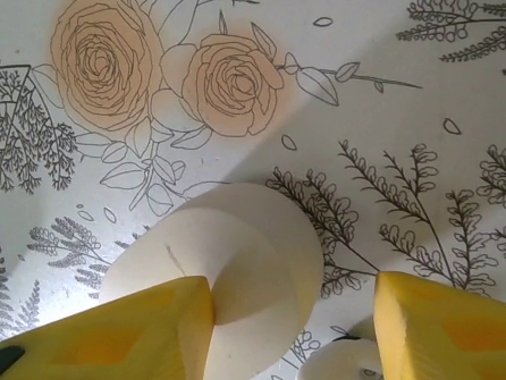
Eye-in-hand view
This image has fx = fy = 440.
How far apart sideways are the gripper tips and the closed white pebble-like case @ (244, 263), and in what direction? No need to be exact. 1 cm left
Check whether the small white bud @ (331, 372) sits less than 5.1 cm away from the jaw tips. Yes
